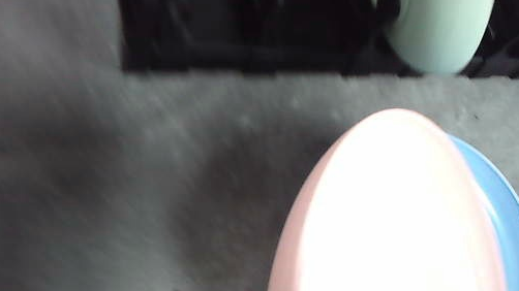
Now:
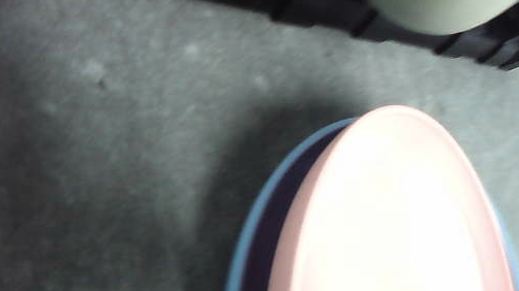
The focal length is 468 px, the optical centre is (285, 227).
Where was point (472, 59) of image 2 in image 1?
[504, 76]
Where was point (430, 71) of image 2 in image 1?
[465, 91]
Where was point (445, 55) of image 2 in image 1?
[478, 77]
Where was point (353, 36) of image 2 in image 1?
[399, 77]
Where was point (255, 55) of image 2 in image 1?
[332, 99]
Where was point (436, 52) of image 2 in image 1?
[469, 76]
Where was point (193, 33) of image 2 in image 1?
[295, 93]
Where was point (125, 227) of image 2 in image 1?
[263, 201]
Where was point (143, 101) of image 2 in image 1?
[269, 134]
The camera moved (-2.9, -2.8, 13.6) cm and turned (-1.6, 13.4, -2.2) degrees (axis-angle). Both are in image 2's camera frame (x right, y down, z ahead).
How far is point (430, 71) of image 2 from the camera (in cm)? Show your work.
Same point in image 1: (465, 91)
Lens distortion: small
Corrected for the turn = (465, 91) rotated by (1.6, -13.4, 2.2) degrees = (354, 90)
Parallax in x = 354 − 430 = -76 px
Pixels from centre = 354 − 285 = 69 px
Depth = (focal length × move right − pixels from centre × move ahead) / parallax = (468 × (-2.9) − 69 × 13.6) / (-76) = (-1357.2 − 938.4) / (-76) = -2295.6 / (-76) = 30.2 cm
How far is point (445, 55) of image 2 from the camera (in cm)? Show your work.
Same point in image 1: (478, 77)
Lens distortion: small
Corrected for the turn = (478, 77) rotated by (1.6, -13.4, 2.2) degrees = (366, 78)
Parallax in x = 366 − 445 = -79 px
Pixels from centre = 366 − 285 = 81 px
Depth = (focal length × move right − pixels from centre × move ahead) / parallax = (468 × (-2.9) − 81 × 13.6) / (-79) = (-1357.2 − 1101.6) / (-79) = -2458.8 / (-79) = 31.1 cm
